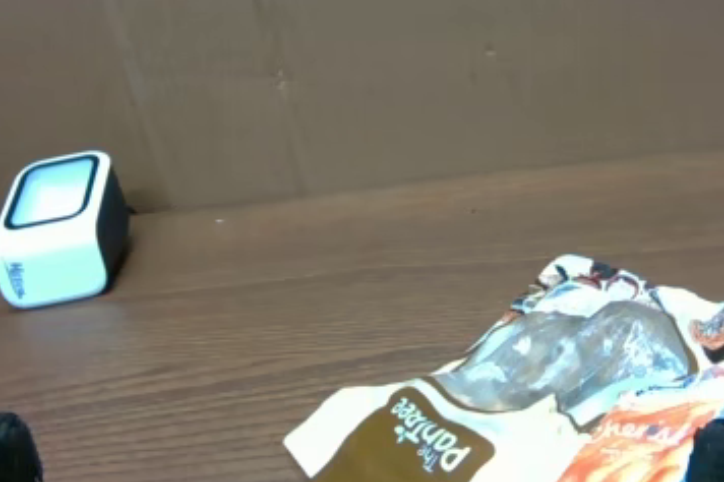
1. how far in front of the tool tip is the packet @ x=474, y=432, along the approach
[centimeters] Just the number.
15.3
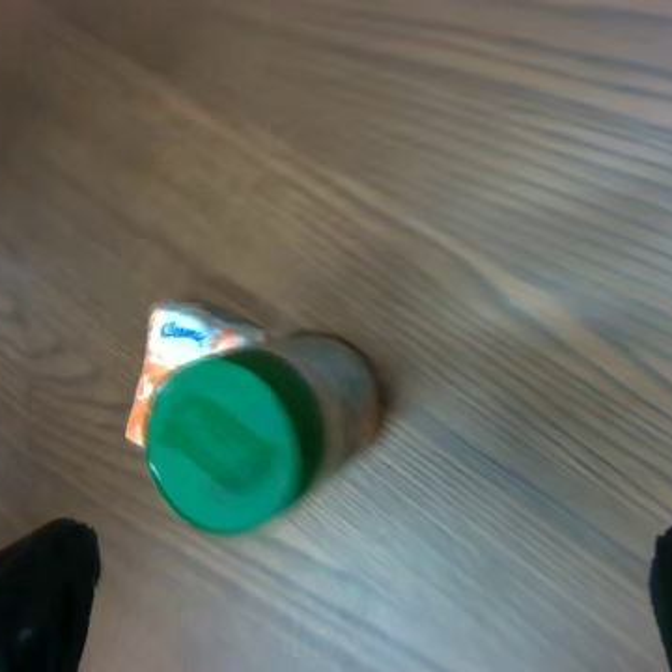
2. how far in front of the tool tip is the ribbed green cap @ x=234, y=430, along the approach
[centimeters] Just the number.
10.5
